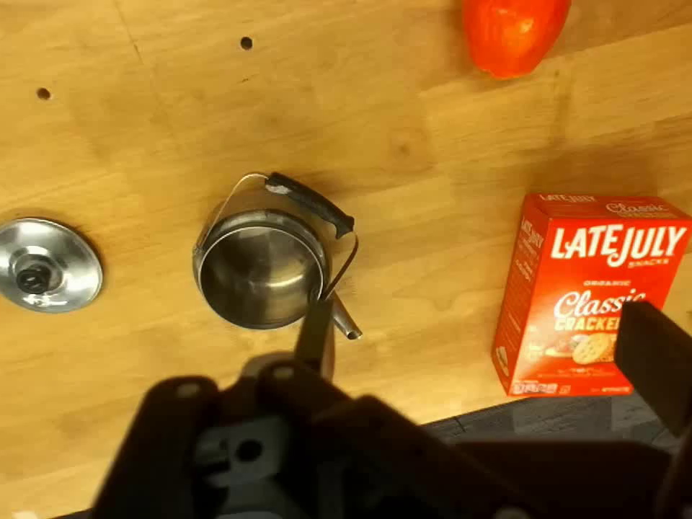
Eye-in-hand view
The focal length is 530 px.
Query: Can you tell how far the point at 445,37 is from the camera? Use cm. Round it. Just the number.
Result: 41
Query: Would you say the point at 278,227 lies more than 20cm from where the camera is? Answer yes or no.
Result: yes
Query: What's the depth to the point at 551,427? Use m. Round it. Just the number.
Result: 1.64
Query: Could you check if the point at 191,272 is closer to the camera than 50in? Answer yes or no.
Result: yes
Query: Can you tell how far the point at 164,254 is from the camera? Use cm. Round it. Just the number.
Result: 49
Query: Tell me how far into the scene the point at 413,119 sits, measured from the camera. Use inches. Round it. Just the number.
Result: 17
